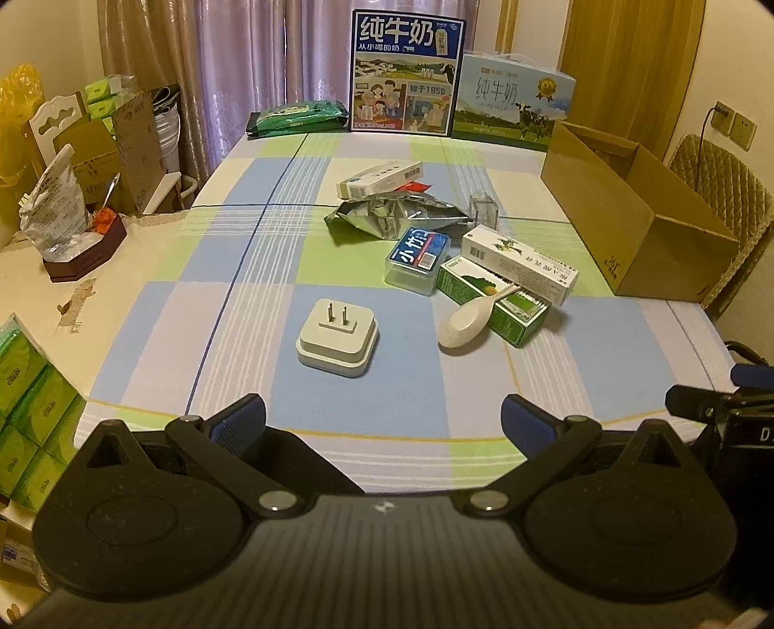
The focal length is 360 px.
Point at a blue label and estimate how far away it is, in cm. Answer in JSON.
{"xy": [420, 247], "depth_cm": 39.7}
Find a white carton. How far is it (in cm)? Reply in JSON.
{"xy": [536, 271], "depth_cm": 33.3}
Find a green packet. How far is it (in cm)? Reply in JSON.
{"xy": [307, 116], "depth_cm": 67.9}
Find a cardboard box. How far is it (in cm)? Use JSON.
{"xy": [657, 243], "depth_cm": 35.0}
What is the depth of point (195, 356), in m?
0.314
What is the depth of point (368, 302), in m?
0.379
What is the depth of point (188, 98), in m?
1.285
